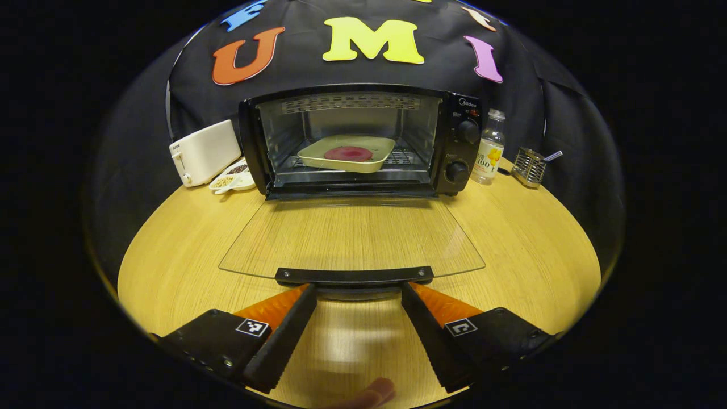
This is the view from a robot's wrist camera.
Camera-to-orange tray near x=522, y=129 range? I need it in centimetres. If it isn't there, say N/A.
N/A
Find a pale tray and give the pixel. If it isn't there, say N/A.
x=318, y=156
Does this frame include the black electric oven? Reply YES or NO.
YES
